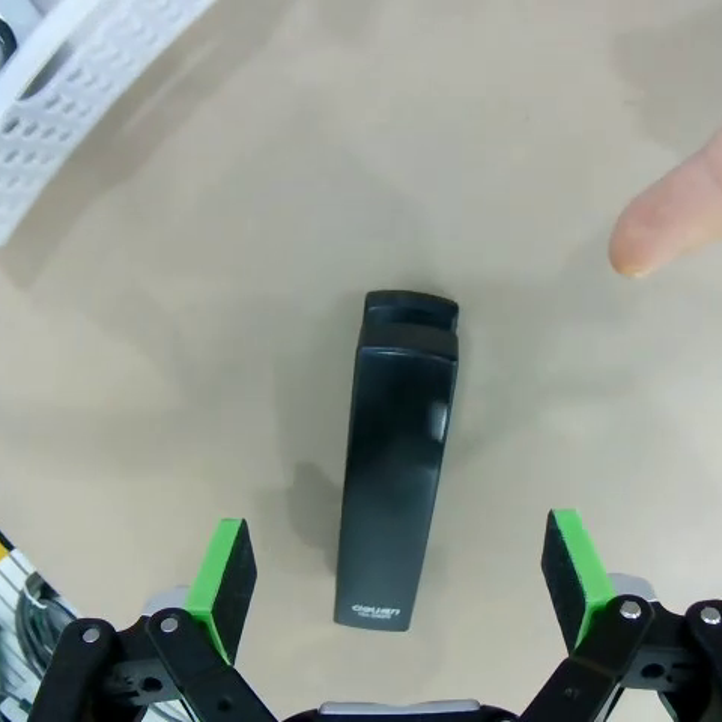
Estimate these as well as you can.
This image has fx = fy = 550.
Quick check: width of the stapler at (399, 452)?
2.7cm
